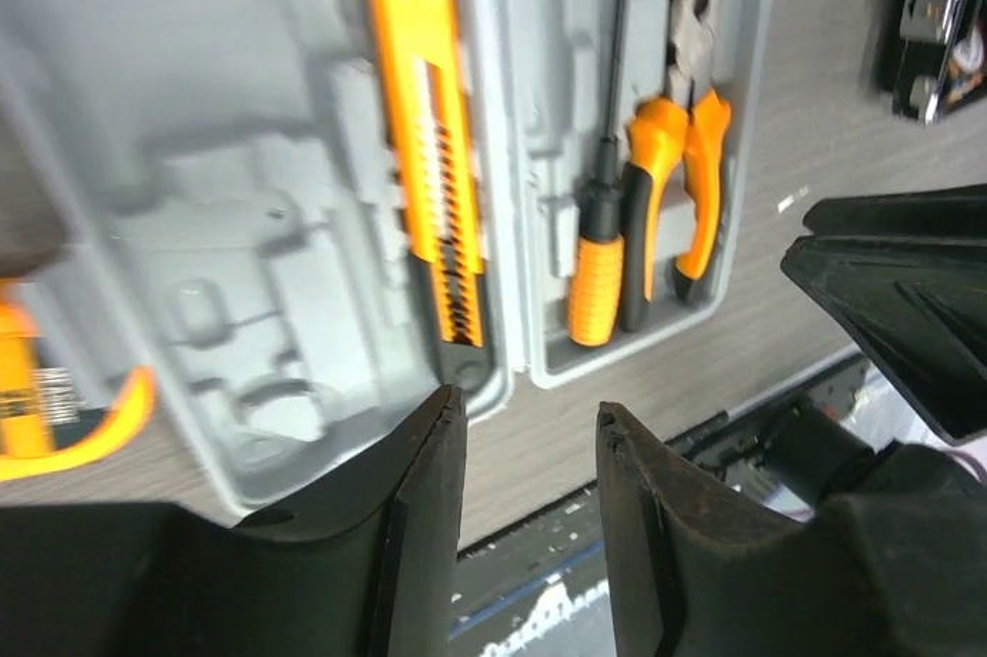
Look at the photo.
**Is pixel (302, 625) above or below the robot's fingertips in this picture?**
In the picture, pixel (302, 625) is below the robot's fingertips.

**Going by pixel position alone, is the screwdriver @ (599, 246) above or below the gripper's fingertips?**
In the image, the screwdriver @ (599, 246) is above the gripper's fingertips.

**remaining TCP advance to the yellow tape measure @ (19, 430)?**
Looks like 0.010 m.

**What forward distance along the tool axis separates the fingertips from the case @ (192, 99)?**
0.078 m forward.

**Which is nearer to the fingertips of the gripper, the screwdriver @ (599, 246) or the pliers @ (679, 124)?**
That's the screwdriver.

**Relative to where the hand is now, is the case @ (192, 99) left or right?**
My answer: left.

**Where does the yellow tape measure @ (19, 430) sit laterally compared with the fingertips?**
Roughly 0.148 m left for the yellow tape measure @ (19, 430).

